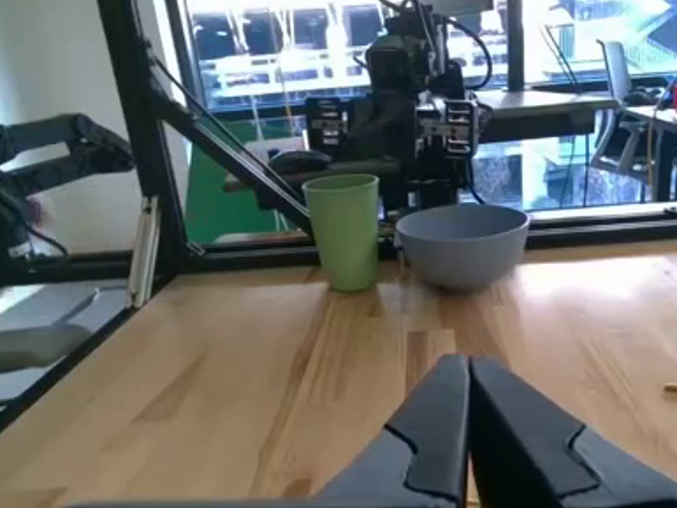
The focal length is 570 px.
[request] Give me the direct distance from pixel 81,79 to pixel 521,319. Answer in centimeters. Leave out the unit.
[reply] 337.4
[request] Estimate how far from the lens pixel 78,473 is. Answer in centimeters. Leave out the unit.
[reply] 41.0
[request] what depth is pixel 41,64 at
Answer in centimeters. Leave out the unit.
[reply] 327.6
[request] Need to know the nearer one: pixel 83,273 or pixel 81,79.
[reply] pixel 83,273
